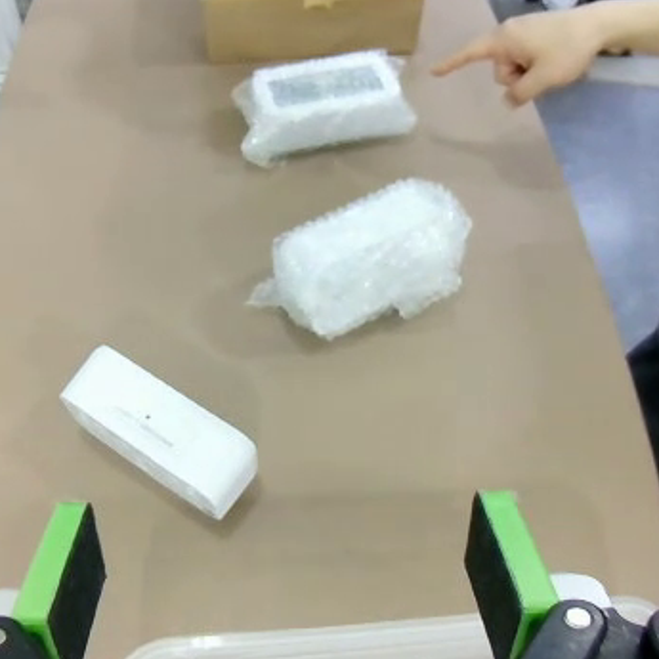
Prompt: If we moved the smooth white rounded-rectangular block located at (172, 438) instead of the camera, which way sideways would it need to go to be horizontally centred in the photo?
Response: right

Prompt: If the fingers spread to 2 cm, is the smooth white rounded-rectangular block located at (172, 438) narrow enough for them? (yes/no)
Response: No.

